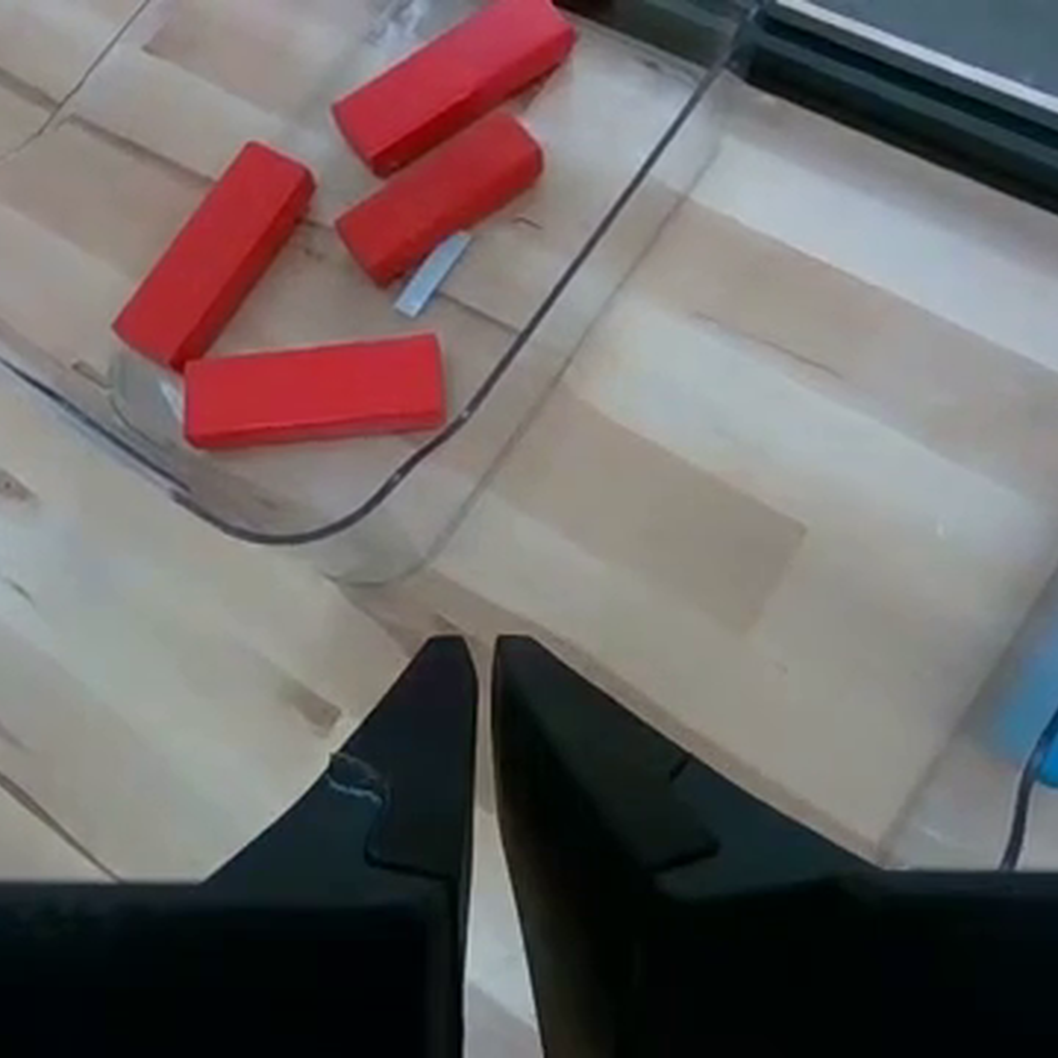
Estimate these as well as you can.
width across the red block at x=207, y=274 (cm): 3.4
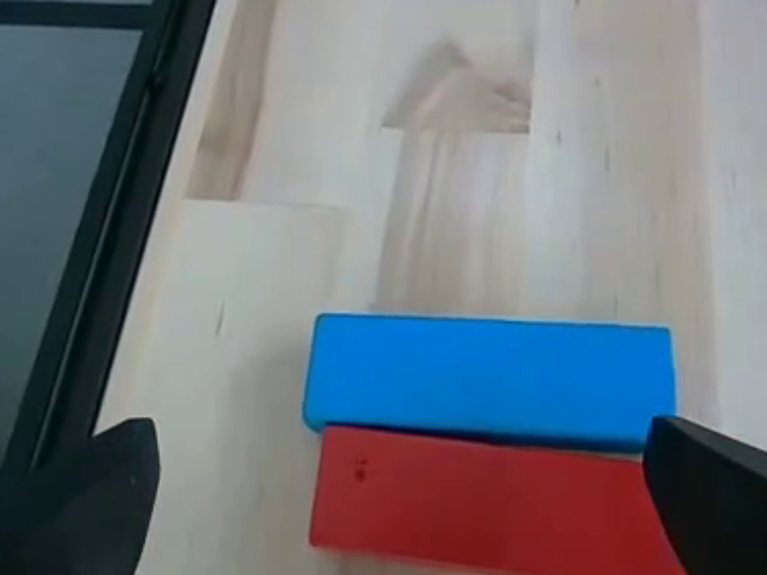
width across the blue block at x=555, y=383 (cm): 2.5
